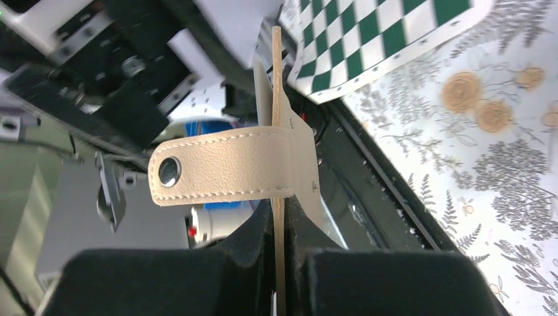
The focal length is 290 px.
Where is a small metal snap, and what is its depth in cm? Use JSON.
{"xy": [169, 168], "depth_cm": 10.7}
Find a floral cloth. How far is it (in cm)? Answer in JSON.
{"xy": [458, 114], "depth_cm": 28.5}
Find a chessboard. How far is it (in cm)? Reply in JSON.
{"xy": [365, 35], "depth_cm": 39.7}
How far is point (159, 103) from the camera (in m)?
0.25
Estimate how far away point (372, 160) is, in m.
0.40
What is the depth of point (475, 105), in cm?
27.0
